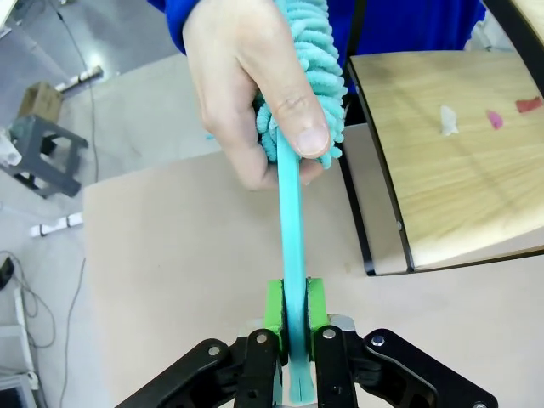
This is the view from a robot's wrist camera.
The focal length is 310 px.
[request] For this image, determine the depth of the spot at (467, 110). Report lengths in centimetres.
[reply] That's 24.0 centimetres.
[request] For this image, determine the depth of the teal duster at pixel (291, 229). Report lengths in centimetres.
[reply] That's 14.1 centimetres.
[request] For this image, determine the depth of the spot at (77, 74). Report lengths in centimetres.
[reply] That's 163.4 centimetres.
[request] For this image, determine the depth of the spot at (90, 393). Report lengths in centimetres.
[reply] That's 116.3 centimetres.
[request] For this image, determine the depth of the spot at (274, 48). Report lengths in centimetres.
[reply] That's 12.7 centimetres.
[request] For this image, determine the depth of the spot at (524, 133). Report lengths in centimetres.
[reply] That's 23.2 centimetres.
